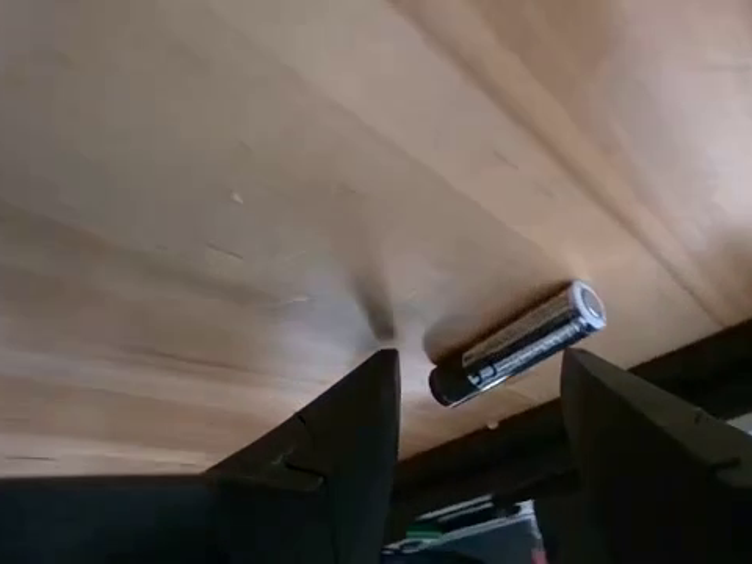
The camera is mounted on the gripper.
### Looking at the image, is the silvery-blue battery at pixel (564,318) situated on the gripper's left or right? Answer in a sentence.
To line up with the silvery-blue battery at pixel (564,318), the gripper must shift right.

